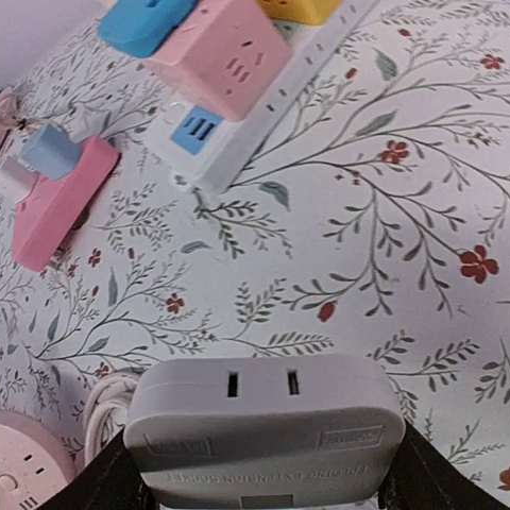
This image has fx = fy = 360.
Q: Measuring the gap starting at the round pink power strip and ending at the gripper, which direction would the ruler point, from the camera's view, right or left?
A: right
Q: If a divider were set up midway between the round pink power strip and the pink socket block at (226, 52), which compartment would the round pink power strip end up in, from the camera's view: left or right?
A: left
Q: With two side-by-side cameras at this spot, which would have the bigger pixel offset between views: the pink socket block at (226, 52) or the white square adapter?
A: the white square adapter
